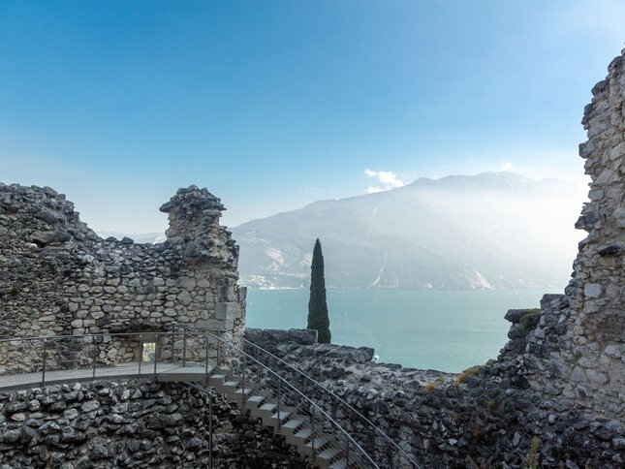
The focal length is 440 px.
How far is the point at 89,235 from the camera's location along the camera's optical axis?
12.5m

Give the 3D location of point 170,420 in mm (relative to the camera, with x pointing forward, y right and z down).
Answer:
(9859, -3211, 4182)

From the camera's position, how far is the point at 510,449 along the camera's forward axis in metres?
8.02

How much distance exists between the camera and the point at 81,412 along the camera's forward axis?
28.9ft

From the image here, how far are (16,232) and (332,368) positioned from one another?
8875 mm

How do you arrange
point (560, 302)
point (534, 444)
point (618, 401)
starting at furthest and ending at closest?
point (560, 302), point (618, 401), point (534, 444)

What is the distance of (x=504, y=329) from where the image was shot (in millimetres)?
77875

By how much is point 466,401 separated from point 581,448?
2206mm

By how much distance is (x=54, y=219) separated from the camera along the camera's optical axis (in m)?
11.6

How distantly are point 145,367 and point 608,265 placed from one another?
10.0 meters

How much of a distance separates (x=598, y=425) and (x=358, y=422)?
17.2ft

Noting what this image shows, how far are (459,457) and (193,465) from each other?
592 centimetres

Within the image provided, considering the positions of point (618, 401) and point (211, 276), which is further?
point (211, 276)

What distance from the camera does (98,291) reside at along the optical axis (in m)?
11.8

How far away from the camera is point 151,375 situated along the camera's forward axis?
986 cm

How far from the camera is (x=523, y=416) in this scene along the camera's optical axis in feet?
26.2

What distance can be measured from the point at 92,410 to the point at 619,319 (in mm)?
9859

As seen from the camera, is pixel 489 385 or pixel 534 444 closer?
pixel 534 444

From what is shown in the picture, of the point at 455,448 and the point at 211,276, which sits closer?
the point at 455,448

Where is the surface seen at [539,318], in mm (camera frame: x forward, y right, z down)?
(8914, 4621, 1708)

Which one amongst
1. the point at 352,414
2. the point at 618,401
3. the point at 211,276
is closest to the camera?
the point at 618,401

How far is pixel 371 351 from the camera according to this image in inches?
493

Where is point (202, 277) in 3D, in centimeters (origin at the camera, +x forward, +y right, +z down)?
(1268, -320, 125)
